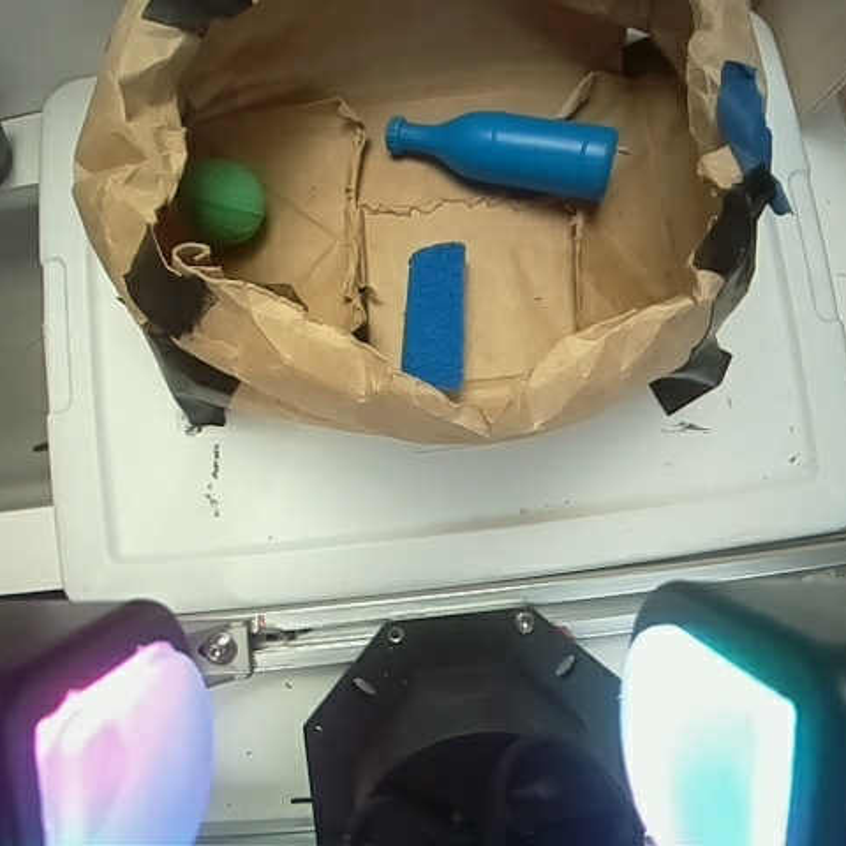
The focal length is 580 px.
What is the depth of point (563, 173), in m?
0.263
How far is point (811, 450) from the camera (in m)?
0.278
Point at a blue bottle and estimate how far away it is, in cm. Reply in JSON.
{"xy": [497, 148], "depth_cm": 26.8}
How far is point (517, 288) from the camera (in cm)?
28.8
